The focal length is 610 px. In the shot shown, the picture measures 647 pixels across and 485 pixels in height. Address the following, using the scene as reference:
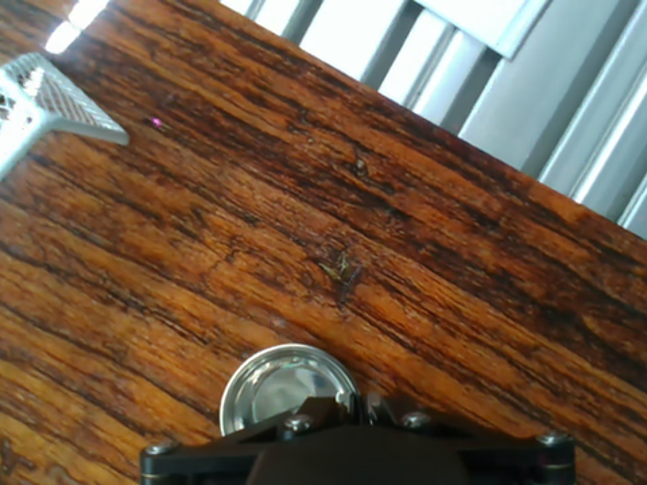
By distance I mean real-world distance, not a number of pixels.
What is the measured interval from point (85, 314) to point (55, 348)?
0.070ft

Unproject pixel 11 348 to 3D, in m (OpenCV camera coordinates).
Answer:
(-0.145, 0.049, 0.298)

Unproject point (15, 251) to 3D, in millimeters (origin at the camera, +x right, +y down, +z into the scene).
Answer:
(-142, 4, 296)

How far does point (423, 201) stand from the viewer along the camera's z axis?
27.2 centimetres

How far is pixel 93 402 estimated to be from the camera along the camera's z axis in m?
0.294

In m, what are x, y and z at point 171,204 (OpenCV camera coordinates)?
(-0.069, -0.018, 0.286)

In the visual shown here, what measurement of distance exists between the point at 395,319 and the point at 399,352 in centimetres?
1.5

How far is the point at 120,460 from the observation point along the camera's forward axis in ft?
0.961

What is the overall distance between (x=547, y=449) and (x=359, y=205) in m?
0.172

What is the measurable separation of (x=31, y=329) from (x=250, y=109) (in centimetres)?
14.4

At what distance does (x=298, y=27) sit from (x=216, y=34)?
1.47 inches

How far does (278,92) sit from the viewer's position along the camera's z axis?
278 mm

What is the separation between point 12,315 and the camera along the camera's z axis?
29.7 cm

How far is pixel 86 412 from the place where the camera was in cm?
29.4

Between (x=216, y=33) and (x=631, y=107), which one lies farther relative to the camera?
(x=216, y=33)

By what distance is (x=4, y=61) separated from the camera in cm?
29.3

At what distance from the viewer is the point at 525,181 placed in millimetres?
266

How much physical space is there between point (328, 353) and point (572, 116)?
0.153 meters

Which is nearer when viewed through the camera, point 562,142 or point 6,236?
point 562,142

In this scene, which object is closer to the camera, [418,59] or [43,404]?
[418,59]

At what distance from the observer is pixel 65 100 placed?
248mm
